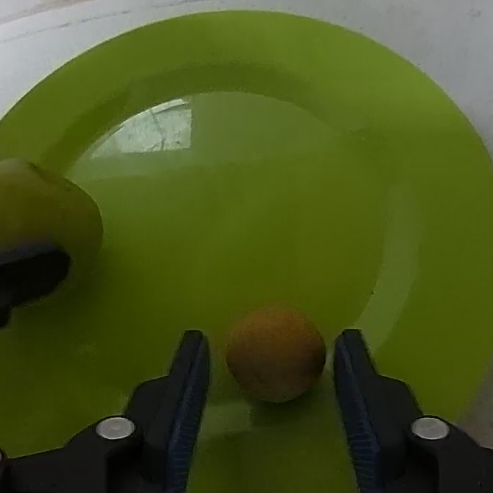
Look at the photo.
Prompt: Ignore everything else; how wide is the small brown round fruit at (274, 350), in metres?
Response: About 0.026 m

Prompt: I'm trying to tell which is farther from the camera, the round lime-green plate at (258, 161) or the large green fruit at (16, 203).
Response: The round lime-green plate

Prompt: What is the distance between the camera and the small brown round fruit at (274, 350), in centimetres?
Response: About 11.4 cm

